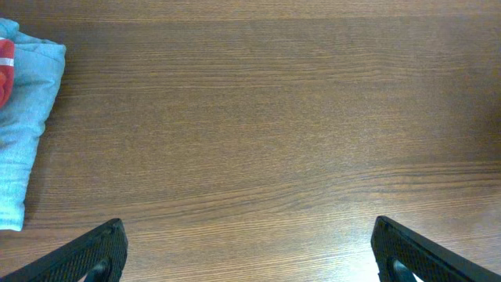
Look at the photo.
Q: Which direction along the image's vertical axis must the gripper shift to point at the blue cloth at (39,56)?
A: up
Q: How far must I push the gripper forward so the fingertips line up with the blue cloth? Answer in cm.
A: 22.0
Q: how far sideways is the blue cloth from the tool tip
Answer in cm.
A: left: 23.5
